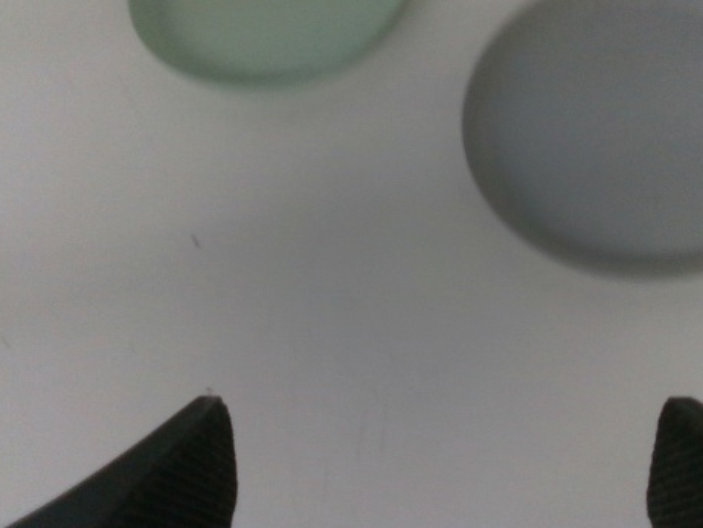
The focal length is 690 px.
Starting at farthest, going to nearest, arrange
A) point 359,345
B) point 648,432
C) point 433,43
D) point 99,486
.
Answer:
point 433,43 > point 359,345 > point 648,432 > point 99,486

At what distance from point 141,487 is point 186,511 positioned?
0.01 metres

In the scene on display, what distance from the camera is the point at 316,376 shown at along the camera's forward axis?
0.37m

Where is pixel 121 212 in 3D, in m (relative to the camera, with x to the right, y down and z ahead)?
(-0.137, -0.030, 0.425)

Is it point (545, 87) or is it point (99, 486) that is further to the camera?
point (545, 87)

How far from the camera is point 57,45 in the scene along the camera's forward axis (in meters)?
0.47

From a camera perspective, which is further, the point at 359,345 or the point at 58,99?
the point at 58,99

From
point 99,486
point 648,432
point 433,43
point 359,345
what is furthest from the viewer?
point 433,43

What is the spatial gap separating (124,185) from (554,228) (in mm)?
256

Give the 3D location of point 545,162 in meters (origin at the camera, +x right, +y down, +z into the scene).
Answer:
(0.107, -0.056, 0.376)

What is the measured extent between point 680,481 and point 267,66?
38.6cm

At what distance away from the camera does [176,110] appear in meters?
0.44

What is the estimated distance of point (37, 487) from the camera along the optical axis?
383mm

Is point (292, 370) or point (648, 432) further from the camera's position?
point (292, 370)

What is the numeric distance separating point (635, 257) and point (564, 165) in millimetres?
63

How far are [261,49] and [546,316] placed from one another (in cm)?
24.5

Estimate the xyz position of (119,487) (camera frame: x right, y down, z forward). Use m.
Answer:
(-0.028, 0.027, 0.088)

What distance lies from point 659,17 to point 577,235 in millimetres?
141

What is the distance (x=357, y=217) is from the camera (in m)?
0.39

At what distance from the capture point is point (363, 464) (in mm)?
350

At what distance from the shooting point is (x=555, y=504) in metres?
0.33

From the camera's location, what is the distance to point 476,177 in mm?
383

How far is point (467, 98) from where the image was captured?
1.306 feet
